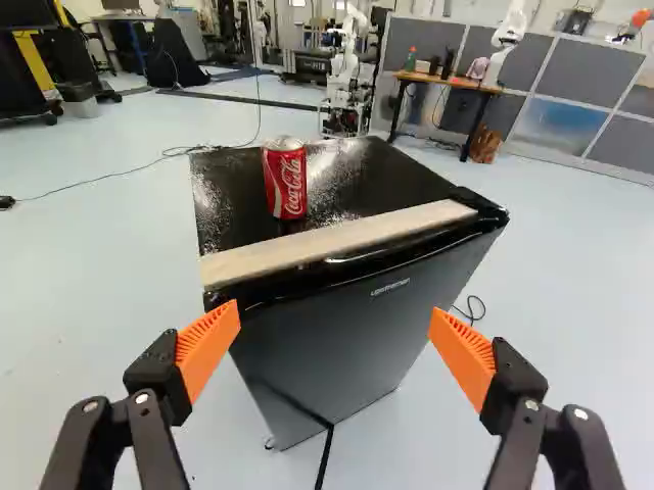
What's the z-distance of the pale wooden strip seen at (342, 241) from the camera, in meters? Maybe 0.335 m.
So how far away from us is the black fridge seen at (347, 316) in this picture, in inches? 15.0 in from the camera.
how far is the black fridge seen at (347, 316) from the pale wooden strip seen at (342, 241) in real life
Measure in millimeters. Looks like 124 mm.
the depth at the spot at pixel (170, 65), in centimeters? Around 418.5 cm.
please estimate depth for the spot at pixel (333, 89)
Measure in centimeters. It's roughly 270.7 cm from the lens.
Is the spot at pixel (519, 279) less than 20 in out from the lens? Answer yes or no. no
